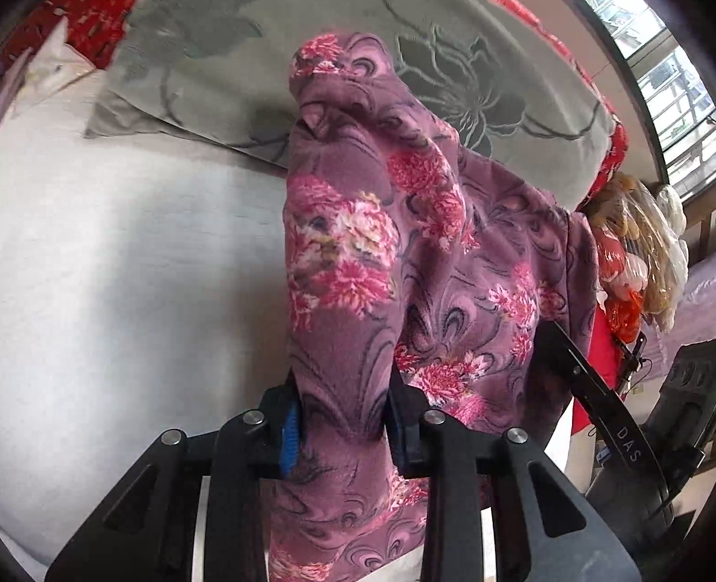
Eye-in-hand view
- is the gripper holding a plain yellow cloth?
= no, the cloth it's holding is purple with pink flowers and dark swirls.
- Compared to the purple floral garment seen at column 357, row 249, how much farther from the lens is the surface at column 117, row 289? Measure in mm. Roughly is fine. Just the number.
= 37
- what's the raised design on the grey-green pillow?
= a big flower with stems
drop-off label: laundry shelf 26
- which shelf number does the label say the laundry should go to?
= the label says shelf 26.
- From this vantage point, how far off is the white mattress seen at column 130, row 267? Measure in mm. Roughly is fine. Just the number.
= 138
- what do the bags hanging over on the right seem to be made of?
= they look like thin plastic.
